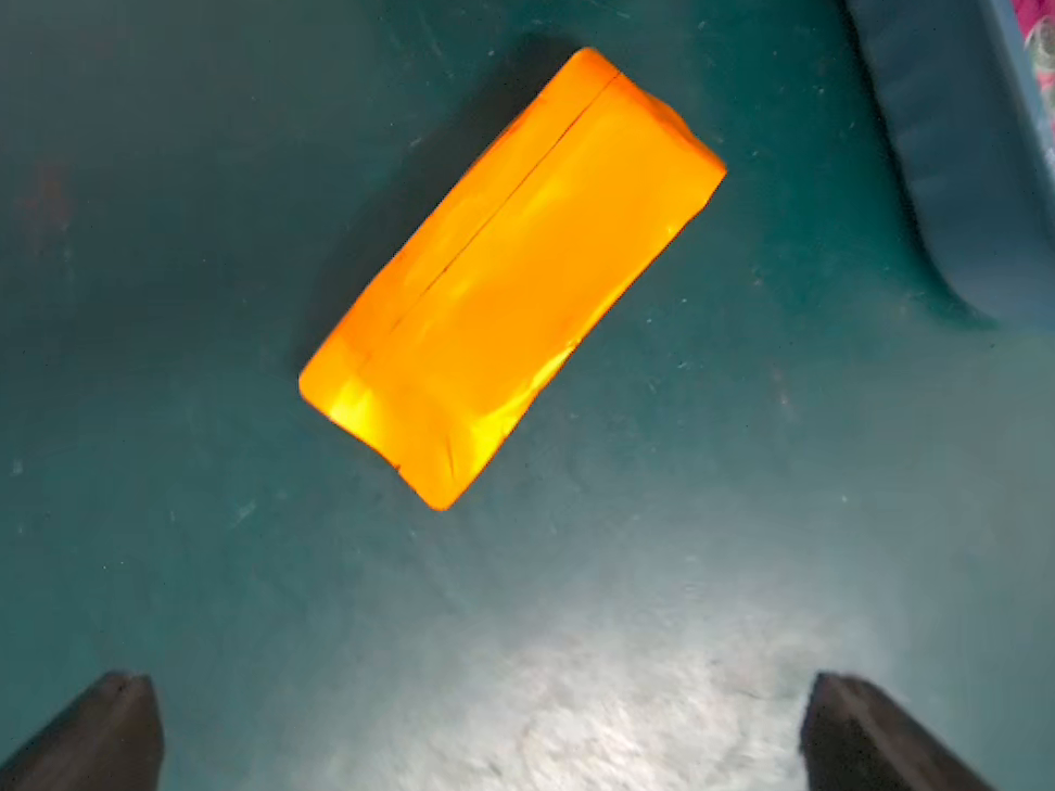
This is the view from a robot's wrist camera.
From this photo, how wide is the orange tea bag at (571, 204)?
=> I'd say 53 millimeters.
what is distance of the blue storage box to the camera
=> The depth is 215 millimeters.
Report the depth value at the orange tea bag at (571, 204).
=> The camera is 204 millimeters from the orange tea bag at (571, 204).
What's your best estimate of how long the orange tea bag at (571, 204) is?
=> My estimate is 125 millimeters.
